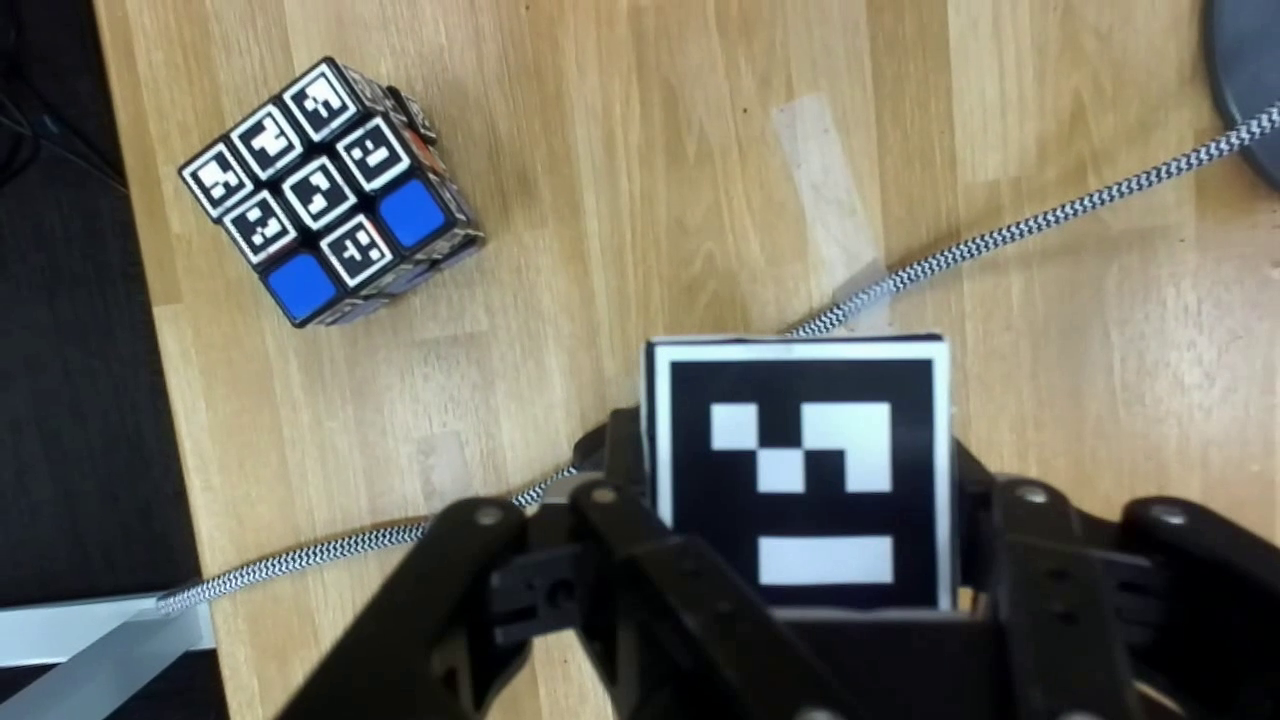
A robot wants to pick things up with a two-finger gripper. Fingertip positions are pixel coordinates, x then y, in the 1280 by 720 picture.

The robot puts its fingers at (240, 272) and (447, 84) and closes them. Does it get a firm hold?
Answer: Yes

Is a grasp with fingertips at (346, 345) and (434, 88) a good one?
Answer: Yes

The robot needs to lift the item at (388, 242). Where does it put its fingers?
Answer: [[280, 83], [430, 321]]

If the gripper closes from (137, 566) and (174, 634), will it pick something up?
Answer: No

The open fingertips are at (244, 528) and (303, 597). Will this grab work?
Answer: Yes

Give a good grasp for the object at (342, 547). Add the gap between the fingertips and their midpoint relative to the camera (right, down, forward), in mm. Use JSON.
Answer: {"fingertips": [[287, 517], [317, 588]], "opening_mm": 29, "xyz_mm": [-123, 69, 268]}

